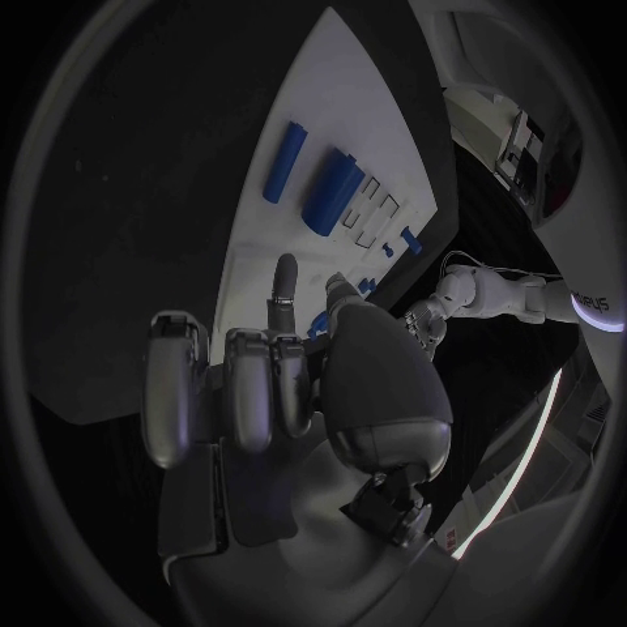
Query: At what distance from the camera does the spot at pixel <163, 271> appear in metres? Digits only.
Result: 0.127
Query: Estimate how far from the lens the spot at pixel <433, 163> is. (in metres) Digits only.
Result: 0.201
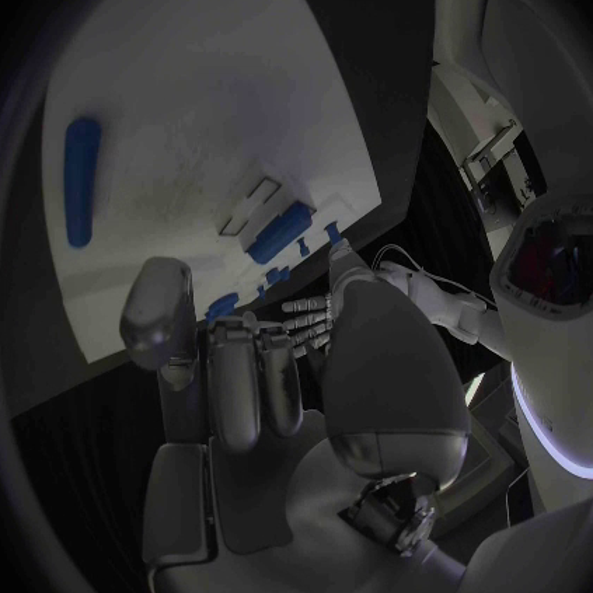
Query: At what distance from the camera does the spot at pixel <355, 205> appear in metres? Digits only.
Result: 0.267
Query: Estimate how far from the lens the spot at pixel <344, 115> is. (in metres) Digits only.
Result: 0.108
